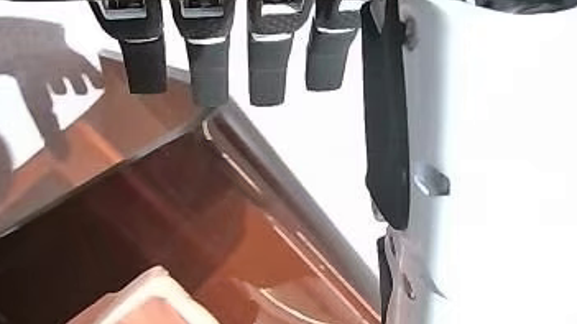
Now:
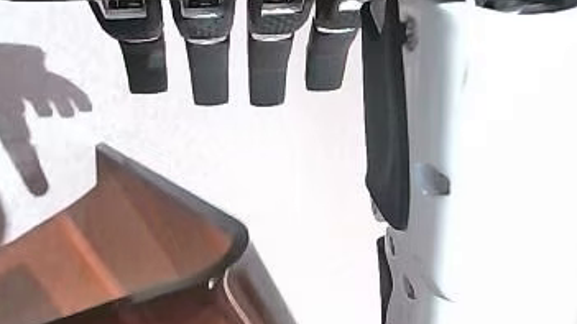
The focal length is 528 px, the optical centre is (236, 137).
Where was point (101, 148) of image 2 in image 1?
[105, 55]
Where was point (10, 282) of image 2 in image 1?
[46, 186]
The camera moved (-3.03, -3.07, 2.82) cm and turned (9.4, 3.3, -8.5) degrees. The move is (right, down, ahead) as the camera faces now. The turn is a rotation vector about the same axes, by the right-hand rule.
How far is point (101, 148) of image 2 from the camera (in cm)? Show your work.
Same point in image 1: (105, 55)
Lens distortion: small
Without the rotation = (105, 55) rotated by (-9.4, -3.3, 8.5) degrees = (82, 121)
Parallax in y = 121 - 148 = -27 px
Pixels from centre = 121 - 137 = -16 px
Depth = (focal length * move down - pixels from centre * move ahead) / parallax = (528 * (-3.07) - (-16) * 2.82) / (-27) = (-1620.96 - (-45.12)) / (-27) = -1575.84 / (-27) = 58.4 cm
